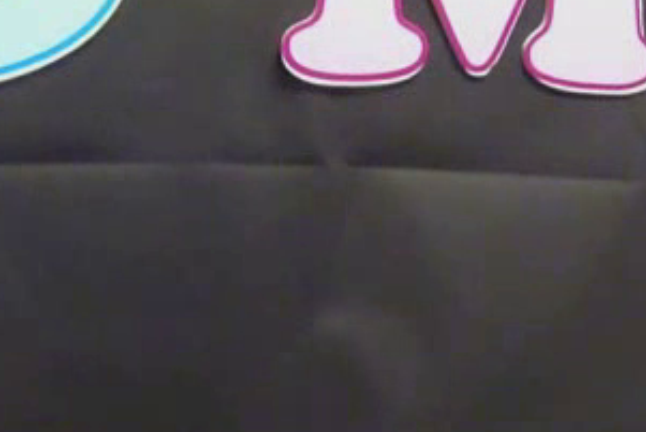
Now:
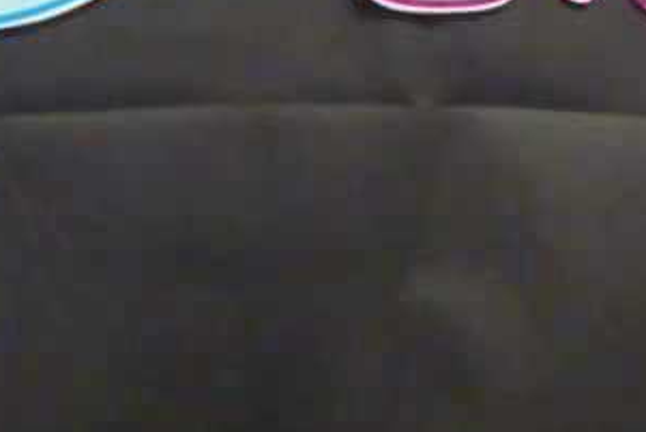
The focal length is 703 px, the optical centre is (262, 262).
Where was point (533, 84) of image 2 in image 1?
[433, 147]
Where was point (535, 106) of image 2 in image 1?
[432, 166]
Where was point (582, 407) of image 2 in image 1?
[472, 427]
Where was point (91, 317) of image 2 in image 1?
[34, 345]
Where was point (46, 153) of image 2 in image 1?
out of view
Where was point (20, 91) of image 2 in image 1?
out of view
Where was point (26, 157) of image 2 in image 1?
out of view
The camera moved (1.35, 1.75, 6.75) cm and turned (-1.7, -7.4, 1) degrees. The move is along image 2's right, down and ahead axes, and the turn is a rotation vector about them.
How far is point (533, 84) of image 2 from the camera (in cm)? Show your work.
Same point in image 1: (433, 147)
Lens distortion: too large to triangulate
Depth ~ 45.3 cm
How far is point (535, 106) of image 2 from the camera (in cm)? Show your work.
Same point in image 1: (432, 166)
Lens distortion: too large to triangulate
Depth ~ 45.8 cm
